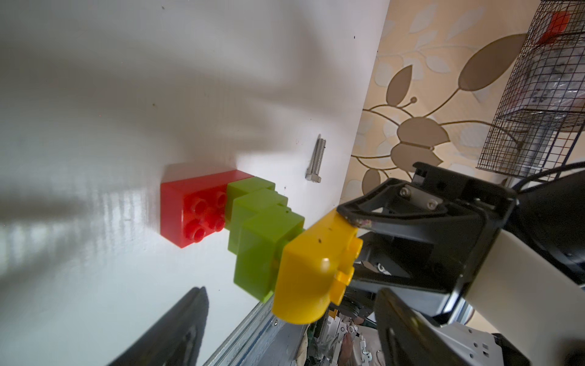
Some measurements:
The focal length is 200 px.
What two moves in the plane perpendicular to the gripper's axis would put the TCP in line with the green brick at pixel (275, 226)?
Left by 0.8cm / up by 2.7cm.
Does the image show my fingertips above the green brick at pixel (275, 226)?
No.
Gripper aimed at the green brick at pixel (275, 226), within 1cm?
No.
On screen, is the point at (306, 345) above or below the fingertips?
Below.
